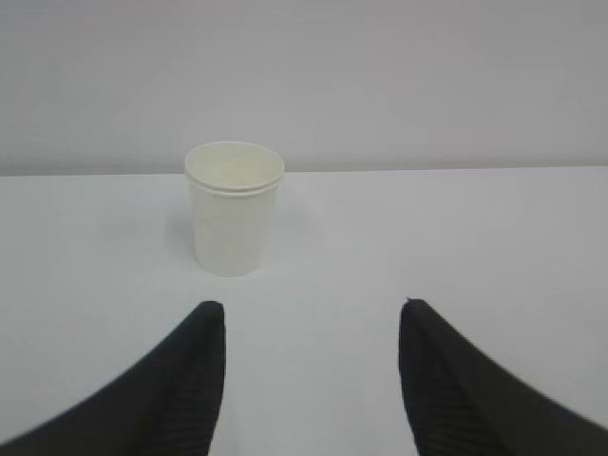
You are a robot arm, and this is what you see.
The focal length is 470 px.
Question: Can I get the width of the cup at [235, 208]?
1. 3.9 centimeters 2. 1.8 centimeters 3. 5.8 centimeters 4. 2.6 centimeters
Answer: 3

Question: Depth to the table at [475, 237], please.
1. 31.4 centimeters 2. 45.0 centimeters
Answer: 2

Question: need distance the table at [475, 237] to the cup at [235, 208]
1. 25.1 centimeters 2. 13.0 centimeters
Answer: 1

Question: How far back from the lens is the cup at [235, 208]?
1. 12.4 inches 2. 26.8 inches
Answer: 1

